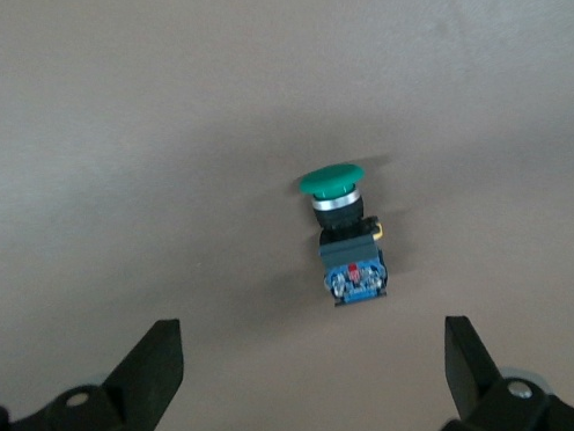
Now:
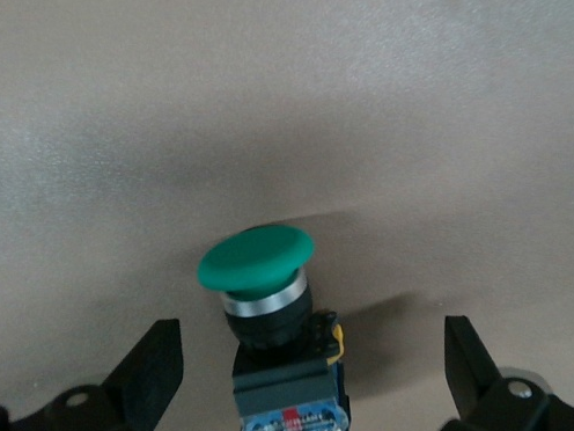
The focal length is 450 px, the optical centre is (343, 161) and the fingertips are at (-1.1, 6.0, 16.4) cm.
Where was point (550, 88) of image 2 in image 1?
[504, 77]
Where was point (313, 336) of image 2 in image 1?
[364, 225]
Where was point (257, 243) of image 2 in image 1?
[331, 170]
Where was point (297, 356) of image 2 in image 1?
[356, 233]
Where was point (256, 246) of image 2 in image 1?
[329, 174]
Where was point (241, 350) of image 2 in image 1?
[323, 231]
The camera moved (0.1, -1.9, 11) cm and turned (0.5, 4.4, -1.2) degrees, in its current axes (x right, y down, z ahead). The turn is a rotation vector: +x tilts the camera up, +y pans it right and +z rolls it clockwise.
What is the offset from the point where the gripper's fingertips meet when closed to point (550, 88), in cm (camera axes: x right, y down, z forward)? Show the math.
Same point in image 1: (504, 77)
Lens distortion: small
Without the rotation = (504, 77) rotated by (-0.5, -4.4, 1.2) degrees = (467, 86)
Parallax in x = 467 - 550 = -83 px
Pixels from centre = 467 - 343 = 124 px
Depth = (focal length * move right - pixels from centre * move ahead) / parallax = (450 * 0.1 - 124 * 11) / (-83) = (45 - 1364) / (-83) = -1319 / (-83) = 15.9 cm
Right of the camera = (x - centre x) * depth / focal length = (550 - 343) * 15.9 / 450 = 7.3 cm
Down from the camera = (y - centre y) * depth / focal length = (88 - 161) * 15.9 / 450 = -2.6 cm
From the fingertips = (right, down, depth) - fingertips = (7.3, -2.6, 15.9) - (-1.1, 6.0, 16.4) = (8.4, -8.6, -0.5) cm
Is that point where the fingertips would close? no
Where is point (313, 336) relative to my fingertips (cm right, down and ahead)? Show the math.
Same point in image 1: (364, 225)
Lens distortion: small
Without the rotation = (364, 225) rotated by (-0.5, -4.4, 1.2) degrees = (328, 229)
Parallax in y = 229 - 336 = -107 px
Pixels from centre = 229 - 161 = 68 px
Depth = (focal length * move down - pixels from centre * move ahead) / parallax = (450 * (-1.9) - 68 * 11) / (-107) = (-855 - 748) / (-107) = -1603 / (-107) = 15.0 cm
Right of the camera = (x - centre x) * depth / focal length = (313 - 343) * 15.0 / 450 = -1.0 cm
Down from the camera = (y - centre y) * depth / focal length = (336 - 161) * 15.0 / 450 = 5.8 cm
From the fingertips = (right, down, depth) - fingertips = (-1.0, 5.8, 15.0) - (-1.1, 6.0, 16.4) = (0.1, -0.2, -1.4) cm
Is that point where the fingertips would close? yes
